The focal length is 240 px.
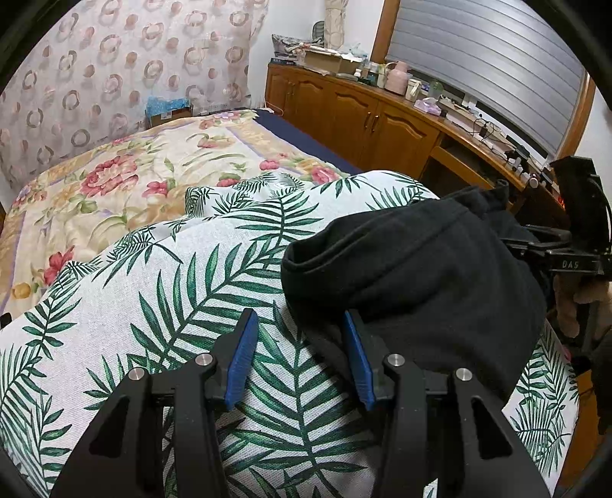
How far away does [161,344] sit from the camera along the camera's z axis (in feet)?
0.36

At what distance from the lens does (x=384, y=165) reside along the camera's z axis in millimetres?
1211

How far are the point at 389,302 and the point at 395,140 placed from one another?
4.134 feet

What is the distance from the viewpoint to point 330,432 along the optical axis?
3.75 inches

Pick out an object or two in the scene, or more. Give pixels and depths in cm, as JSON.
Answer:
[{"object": "black garment", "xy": [421, 276], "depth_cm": 10.9}, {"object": "floral blanket", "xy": [126, 180], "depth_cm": 58.3}]

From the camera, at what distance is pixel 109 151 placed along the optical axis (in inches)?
27.21

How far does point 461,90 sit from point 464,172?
70.7 cm

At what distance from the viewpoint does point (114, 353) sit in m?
0.10

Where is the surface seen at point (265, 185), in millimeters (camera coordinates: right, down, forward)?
(-87, -185, 579)

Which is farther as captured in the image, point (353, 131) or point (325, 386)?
point (353, 131)

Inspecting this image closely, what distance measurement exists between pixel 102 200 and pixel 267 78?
1769mm

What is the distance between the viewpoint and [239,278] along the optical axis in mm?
145

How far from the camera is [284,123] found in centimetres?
100.3

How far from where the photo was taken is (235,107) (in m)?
1.58

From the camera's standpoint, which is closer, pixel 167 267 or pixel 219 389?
pixel 219 389

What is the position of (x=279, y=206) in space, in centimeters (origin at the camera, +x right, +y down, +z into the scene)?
(-1.7, -4.2, 19.1)

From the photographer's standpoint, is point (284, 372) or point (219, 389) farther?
point (284, 372)

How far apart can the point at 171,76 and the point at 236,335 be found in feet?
6.07
